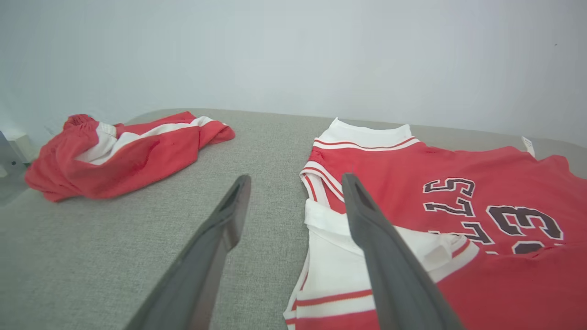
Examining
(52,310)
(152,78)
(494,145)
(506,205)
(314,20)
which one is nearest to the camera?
(52,310)

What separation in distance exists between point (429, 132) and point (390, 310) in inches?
17.61

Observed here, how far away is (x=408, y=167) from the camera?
29.8 centimetres

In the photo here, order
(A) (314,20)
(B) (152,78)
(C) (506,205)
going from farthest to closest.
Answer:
(B) (152,78), (A) (314,20), (C) (506,205)

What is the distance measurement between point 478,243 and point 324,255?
0.520 feet

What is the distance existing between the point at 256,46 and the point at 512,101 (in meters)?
0.721

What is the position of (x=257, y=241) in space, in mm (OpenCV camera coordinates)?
(-34, 62, 205)

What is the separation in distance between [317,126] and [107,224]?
0.327 metres

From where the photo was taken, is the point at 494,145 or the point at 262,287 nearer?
the point at 262,287

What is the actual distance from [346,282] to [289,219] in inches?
3.10

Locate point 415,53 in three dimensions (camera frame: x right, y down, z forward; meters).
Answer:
(0.305, -0.306, 0.545)

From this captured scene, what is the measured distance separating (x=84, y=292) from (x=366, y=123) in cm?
47.1

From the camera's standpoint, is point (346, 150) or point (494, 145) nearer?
point (346, 150)

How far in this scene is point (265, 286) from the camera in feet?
0.582

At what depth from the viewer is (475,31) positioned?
512mm

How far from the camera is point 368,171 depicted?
0.940 feet

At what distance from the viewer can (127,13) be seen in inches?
19.99

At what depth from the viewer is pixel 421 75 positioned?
57.2cm

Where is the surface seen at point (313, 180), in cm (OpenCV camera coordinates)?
(2.3, 0.6, 25.5)

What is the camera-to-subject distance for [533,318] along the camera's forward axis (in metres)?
0.165

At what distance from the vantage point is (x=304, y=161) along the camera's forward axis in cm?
30.1

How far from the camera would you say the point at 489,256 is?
199 mm

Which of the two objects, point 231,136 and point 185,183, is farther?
point 231,136
